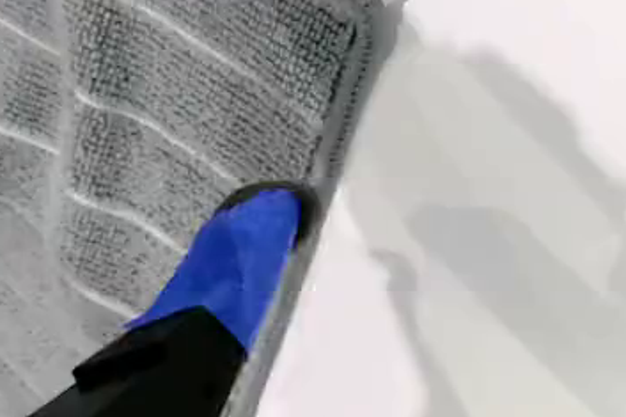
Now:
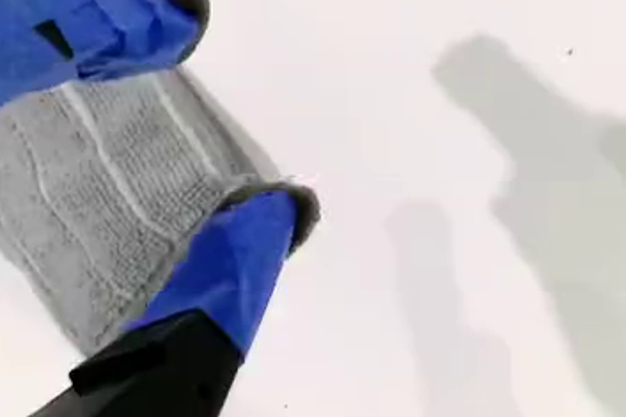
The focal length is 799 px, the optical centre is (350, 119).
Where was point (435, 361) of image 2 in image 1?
out of view
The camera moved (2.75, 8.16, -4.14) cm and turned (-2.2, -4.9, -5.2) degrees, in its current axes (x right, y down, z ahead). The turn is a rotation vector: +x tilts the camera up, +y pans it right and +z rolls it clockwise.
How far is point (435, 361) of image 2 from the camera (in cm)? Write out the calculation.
In image 1: out of view, so can't triangulate
Estimated depth ≈ 21.8 cm
